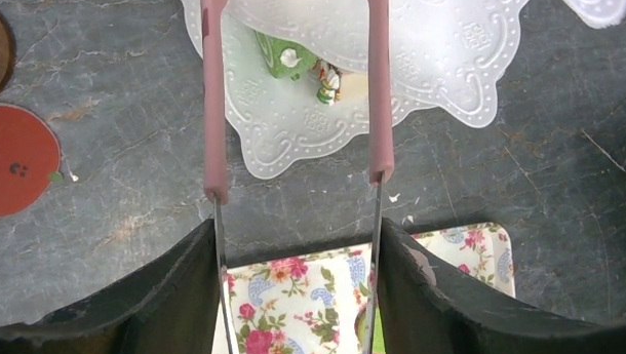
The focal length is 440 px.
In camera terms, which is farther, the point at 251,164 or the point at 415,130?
the point at 415,130

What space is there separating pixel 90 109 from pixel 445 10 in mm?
268

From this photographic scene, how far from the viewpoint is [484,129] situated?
420 millimetres

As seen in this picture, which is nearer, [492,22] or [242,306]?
[492,22]

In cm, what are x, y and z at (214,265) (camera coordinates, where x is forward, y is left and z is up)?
(13.0, 2.9, -2.6)

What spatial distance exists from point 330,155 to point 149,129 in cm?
15.2

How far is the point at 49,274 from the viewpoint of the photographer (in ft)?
1.122

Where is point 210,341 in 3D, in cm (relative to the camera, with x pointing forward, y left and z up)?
(12.5, 2.9, -4.6)

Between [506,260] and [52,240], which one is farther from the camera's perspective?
[506,260]

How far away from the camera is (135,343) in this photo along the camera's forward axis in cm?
6.9

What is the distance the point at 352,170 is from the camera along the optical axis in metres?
0.393

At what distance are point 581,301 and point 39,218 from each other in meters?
0.508

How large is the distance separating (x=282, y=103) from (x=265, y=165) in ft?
0.180

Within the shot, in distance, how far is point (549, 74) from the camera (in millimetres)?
432

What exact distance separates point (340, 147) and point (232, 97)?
0.095m

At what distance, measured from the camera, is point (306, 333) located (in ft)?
1.274

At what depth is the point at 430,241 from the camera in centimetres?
40.9

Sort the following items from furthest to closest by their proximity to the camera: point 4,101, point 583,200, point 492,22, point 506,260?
point 583,200 > point 506,260 > point 4,101 > point 492,22

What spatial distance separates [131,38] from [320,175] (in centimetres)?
18.9

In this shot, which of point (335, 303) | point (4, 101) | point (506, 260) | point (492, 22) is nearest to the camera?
point (492, 22)

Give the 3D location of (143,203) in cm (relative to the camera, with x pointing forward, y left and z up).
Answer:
(35.5, 13.7, -2.2)

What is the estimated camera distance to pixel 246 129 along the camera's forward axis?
0.351 m

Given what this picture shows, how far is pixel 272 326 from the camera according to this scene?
0.381m
